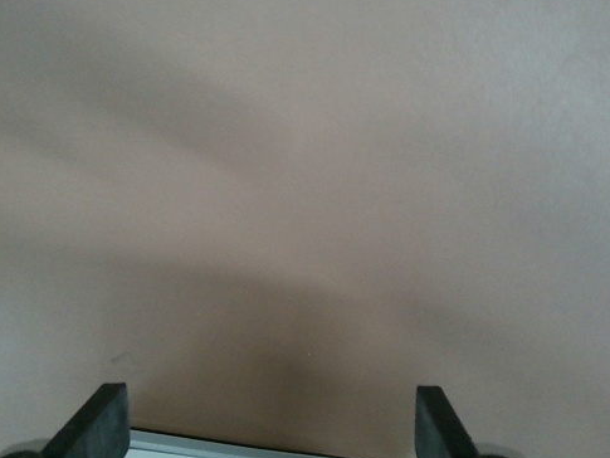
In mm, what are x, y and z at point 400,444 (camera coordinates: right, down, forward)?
(86, 195, 439)

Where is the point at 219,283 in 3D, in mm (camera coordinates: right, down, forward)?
(-64, 41, 367)

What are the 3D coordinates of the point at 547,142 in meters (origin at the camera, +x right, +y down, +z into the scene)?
(0.156, -0.055, 0.312)

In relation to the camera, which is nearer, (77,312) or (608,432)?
(77,312)

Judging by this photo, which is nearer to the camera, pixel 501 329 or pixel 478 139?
pixel 478 139

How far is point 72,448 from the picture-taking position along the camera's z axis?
0.115 metres

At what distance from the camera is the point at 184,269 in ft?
1.191

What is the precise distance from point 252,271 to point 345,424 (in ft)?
0.570

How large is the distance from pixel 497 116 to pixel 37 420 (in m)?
0.461

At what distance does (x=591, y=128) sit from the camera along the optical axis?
30.7cm

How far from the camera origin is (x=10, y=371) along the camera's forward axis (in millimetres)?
415

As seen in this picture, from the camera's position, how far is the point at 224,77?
30.0 cm

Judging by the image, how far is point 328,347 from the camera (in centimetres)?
39.1

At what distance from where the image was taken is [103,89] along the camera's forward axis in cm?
30.6

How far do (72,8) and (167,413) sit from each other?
329 millimetres

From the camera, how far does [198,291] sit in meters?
0.371

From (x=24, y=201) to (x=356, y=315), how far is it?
25.6 centimetres

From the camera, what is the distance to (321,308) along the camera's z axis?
37.5cm

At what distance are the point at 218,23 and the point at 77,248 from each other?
7.59 inches

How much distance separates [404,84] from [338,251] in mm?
122

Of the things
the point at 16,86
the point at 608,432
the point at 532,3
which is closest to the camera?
the point at 532,3

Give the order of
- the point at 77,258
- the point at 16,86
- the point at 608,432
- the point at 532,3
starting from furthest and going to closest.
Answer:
1. the point at 608,432
2. the point at 77,258
3. the point at 16,86
4. the point at 532,3

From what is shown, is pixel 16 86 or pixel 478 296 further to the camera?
pixel 478 296
